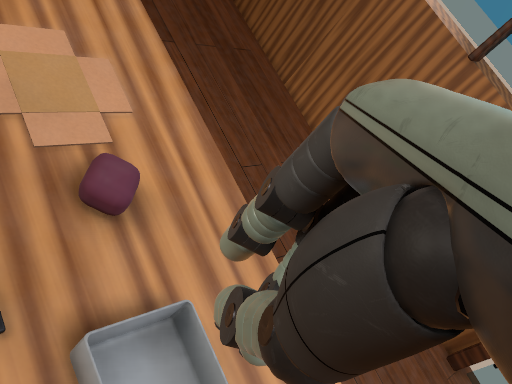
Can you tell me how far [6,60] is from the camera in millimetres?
610

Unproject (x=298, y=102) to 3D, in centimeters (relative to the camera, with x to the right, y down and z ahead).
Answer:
(23.7, -49.9, 268.9)

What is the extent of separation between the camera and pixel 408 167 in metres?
0.102

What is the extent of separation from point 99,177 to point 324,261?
0.475 m

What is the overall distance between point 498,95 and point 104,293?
188.9 centimetres

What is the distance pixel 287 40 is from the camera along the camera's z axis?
2691mm

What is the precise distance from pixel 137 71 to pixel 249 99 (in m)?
1.767

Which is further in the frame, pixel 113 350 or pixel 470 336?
pixel 470 336

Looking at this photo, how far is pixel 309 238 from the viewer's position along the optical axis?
0.111 metres

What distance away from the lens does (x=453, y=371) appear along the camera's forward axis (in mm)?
2185

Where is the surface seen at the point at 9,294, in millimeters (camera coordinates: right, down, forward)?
(-237, 98, 464)

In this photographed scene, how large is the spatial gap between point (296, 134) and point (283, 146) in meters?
0.162

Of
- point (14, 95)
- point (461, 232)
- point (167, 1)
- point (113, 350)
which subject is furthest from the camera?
point (167, 1)

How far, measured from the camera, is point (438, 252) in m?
0.086

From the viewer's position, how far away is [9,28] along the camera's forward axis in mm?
643

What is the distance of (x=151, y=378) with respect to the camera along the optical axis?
0.491 m

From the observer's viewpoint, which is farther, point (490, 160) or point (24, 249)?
point (24, 249)

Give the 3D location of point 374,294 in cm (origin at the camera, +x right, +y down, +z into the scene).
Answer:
(2.3, 2.0, 9.4)

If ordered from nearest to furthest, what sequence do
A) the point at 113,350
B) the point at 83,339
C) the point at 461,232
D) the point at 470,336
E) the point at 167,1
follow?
1. the point at 461,232
2. the point at 83,339
3. the point at 113,350
4. the point at 470,336
5. the point at 167,1

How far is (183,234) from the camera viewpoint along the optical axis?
61.8 centimetres

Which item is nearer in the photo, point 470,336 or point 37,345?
point 37,345

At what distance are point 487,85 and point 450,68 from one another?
0.176m
